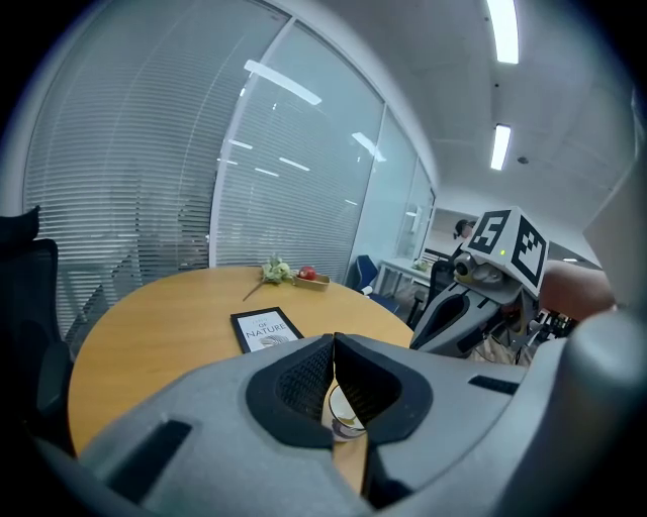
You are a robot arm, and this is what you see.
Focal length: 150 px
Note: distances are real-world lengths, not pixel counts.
How long would a straight line from the spot at pixel (420, 168) to the spot at pixel (257, 188) be? Answer: Around 242.8 cm
In this picture, how far from the camera is the spot at pixel (257, 188)? Answer: Around 68.6 cm
checking depth order, the spot at pixel (432, 157) or the spot at pixel (214, 179) nearer the camera? Answer: The spot at pixel (214, 179)
Are the camera and the spot at pixel (434, 247) separated by more than 200 cm? (yes/no) Answer: Yes
Estimate depth: the spot at pixel (195, 319). Answer: Around 31.8 cm
Depth order question: does the spot at pixel (228, 219) come after the spot at pixel (420, 168) going away from the camera? (yes/no) Answer: No
The spot at pixel (228, 219) is how far from the spot at pixel (432, 157)? Answer: Around 328.0 cm
